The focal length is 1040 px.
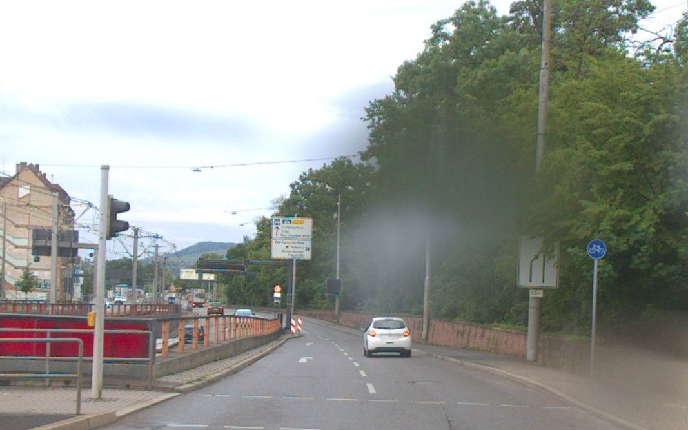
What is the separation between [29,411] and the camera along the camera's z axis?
14085 mm

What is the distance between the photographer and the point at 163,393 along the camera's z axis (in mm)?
17432

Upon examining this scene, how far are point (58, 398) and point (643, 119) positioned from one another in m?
18.4

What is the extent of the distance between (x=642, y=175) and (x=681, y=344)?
16.2 feet

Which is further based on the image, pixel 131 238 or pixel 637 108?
pixel 637 108

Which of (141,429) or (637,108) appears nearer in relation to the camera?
(141,429)

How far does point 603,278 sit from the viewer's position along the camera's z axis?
2752cm

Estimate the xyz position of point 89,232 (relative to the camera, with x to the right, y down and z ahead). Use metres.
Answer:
(-15.74, 1.02, 64.29)

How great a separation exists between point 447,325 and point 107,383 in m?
48.8

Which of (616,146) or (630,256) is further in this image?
(616,146)

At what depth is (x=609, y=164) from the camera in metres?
28.9

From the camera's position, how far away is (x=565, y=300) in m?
36.4

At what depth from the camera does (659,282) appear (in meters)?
28.4

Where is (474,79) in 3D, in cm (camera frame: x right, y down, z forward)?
(762, -751, 6138)

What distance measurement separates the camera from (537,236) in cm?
2962

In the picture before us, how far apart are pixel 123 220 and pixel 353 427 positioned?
4.57 meters

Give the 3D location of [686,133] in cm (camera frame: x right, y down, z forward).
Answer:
(958, -216, 2933)

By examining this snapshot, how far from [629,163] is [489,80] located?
2628 centimetres

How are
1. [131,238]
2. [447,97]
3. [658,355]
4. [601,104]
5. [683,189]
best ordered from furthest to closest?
1. [447,97]
2. [601,104]
3. [658,355]
4. [683,189]
5. [131,238]

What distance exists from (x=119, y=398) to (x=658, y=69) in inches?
984

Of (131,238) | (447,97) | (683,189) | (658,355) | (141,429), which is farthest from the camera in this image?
(447,97)

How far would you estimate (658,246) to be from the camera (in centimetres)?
2871

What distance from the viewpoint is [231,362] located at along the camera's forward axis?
2989 centimetres
